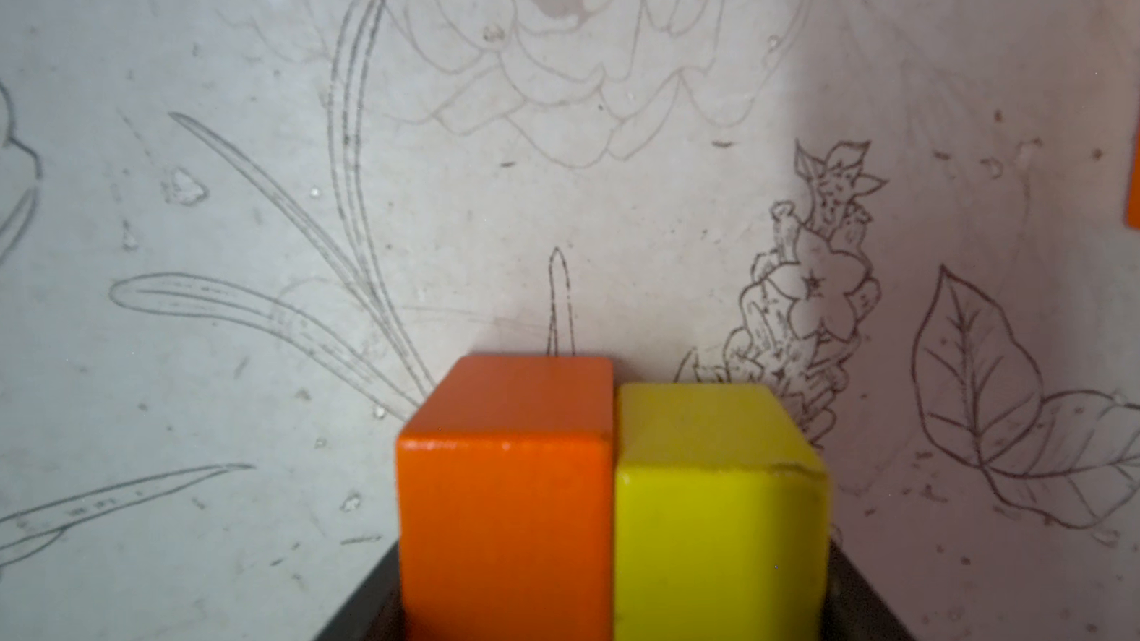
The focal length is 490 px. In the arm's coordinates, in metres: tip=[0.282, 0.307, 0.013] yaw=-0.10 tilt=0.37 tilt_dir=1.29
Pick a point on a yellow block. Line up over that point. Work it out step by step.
Yellow block: at (718, 539)
Going straight down, the gripper lands at: (613, 528)
Gap right in the picture ≈ 0.013 m
Gap up in the picture ≈ 0.014 m (as if seen from straight overhead; perspective puts the point's pixel below the landing spot)
Picture right, in the arm's axes = (cos(yaw), sin(yaw)) = (cos(-0.10), sin(-0.10)) = (0.995, -0.100)
Picture up, in the arm's axes = (-sin(yaw), cos(yaw)) = (0.100, 0.995)
Move = gap right · picture right + gap up · picture up = 0.013 · (0.995, -0.100) + 0.014 · (0.100, 0.995) = (0.014, 0.013) m
New position = tip + move = (0.282, 0.307) + (0.014, 0.013) = (0.296, 0.320) m
Length of the move = √(0.014² + 0.013²) = 0.019 m
Lined up before moving (within 0.02 m)? 0.019 < 0.02, so yes
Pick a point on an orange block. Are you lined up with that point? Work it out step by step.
Orange block: at (508, 523)
Going straight down, the gripper lands at: (613, 528)
Gap right in the picture ≈ -0.017 m
Gap up in the picture ≈ 0.017 m
Picture right, in the arm's axes = (cos(yaw), sin(yaw)) = (cos(-0.10), sin(-0.10)) = (0.995, -0.100)
Picture up, in the arm's axes = (-sin(yaw), cos(yaw)) = (0.100, 0.995)
Move = gap right · picture right + gap up · picture up = -0.017 · (0.995, -0.100) + 0.017 · (0.100, 0.995) = (-0.015, 0.019) m
New position = tip + move = (0.282, 0.307) + (-0.015, 0.019) = (0.267, 0.326) m
Length of the move = √((-0.015)² + 0.019²) = 0.024 m
Lined up (within 0.02 m)? 0.024 ≥ 0.02, so no
